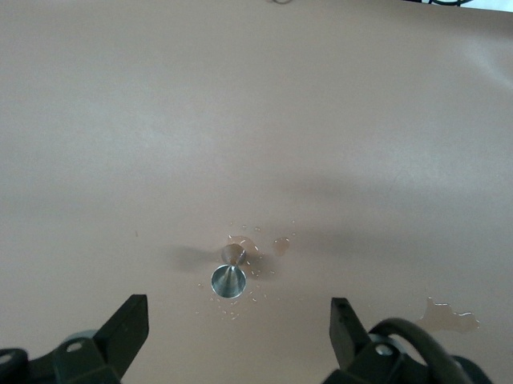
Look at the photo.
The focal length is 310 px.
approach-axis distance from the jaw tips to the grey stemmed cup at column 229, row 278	25.3 cm
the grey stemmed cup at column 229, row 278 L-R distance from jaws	Left: 3.0 cm
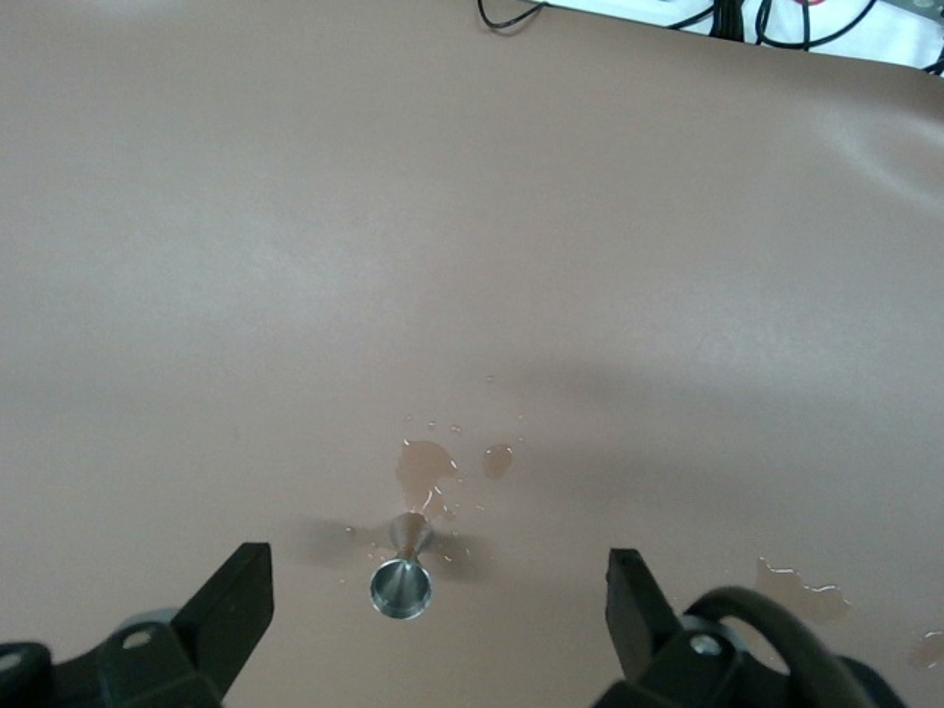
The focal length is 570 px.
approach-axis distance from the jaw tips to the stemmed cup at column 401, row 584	26.8 cm
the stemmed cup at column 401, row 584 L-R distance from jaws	Left: 4.8 cm
